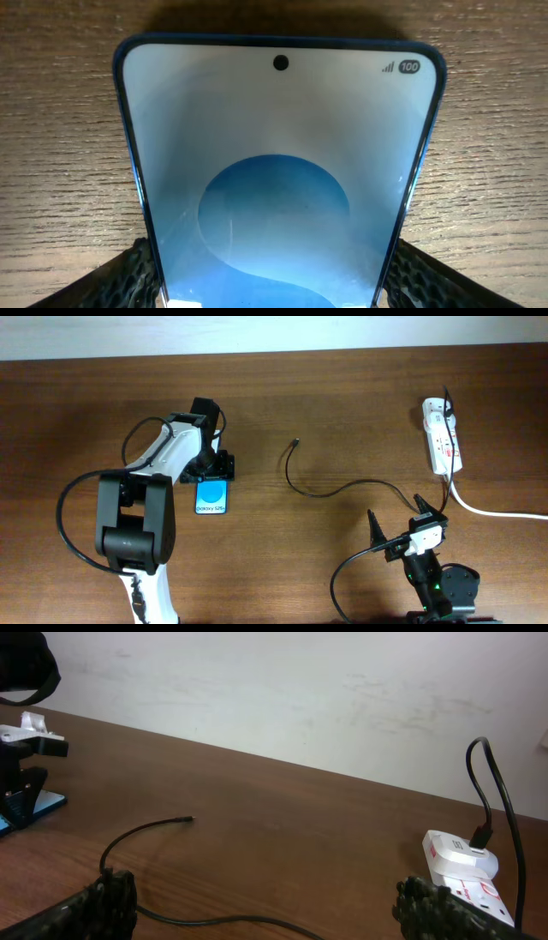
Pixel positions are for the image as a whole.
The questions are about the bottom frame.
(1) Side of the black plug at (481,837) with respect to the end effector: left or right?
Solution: right
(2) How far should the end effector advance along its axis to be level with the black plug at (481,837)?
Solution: approx. 204 mm
